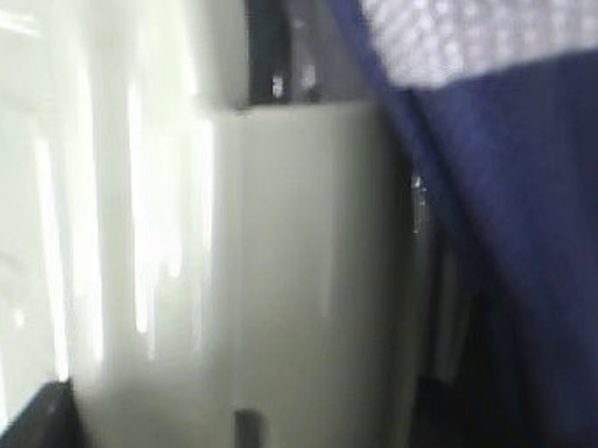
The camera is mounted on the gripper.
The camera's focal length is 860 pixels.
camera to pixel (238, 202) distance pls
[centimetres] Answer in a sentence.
I'd estimate 7.5 cm.
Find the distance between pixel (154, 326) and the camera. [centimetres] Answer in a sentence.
It's 8.3 cm away.
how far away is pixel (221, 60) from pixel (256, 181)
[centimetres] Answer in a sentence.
My estimate is 1.1 cm.
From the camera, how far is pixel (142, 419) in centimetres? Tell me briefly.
8.7 cm.
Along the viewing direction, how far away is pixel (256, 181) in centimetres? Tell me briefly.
Around 7.5 cm.
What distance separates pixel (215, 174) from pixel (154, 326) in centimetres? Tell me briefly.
1.8 cm or so.
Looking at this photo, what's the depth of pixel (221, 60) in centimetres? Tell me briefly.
Approximately 7.3 cm.
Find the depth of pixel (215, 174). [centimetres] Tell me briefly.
Somewhere near 7.4 cm.
